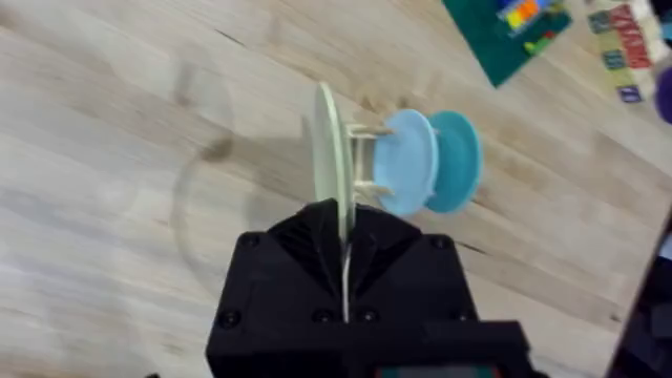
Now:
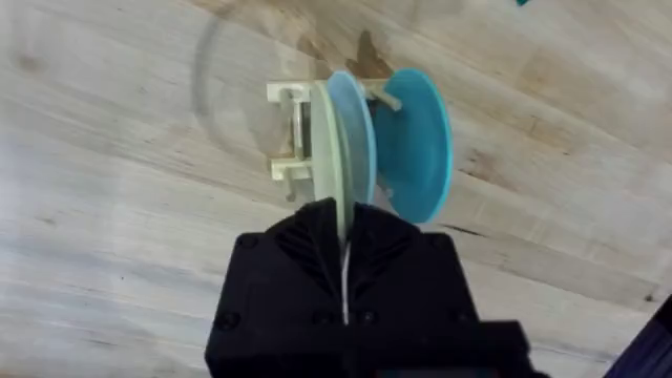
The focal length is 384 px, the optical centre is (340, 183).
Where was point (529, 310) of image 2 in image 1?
[526, 325]
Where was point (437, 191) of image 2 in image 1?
[470, 180]
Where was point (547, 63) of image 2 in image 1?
[515, 125]
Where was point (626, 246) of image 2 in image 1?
[588, 268]
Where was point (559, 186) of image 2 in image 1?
[534, 214]
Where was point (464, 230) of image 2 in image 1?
[472, 247]
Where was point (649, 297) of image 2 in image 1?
[614, 317]
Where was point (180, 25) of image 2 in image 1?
[289, 84]
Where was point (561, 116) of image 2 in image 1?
[528, 161]
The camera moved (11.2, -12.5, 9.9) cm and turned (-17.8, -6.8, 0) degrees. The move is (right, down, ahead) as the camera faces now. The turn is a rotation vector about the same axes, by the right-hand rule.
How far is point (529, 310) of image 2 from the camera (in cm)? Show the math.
Match in image 1: (526, 325)
Lens distortion: small
With the camera's turn undone = (526, 325) rotated by (17.8, 6.8, 0) degrees = (572, 204)
Disparity in y = 204 − 310 = -106 px
Pixels from centre = 204 − 183 = 21 px
Depth = (focal length × move down − pixels from centre × move ahead) / disparity = (384 × (-12.5) − 21 × 9.9) / (-106) = (-4800 − 207.9) / (-106) = -5007.9 / (-106) = 47.2 cm
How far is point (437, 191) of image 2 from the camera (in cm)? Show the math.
Match in image 1: (470, 180)
Lens distortion: small
With the camera's turn undone = (470, 180) rotated by (17.8, 6.8, 0) degrees = (532, 53)
Disparity in y = 53 − 191 = -138 px
Pixels from centre = 53 − 183 = -130 px
Depth = (focal length × move down − pixels from centre × move ahead) / disparity = (384 × (-12.5) − (-130) × 9.9) / (-138) = (-4800 − (-1287)) / (-138) = -3513 / (-138) = 25.5 cm
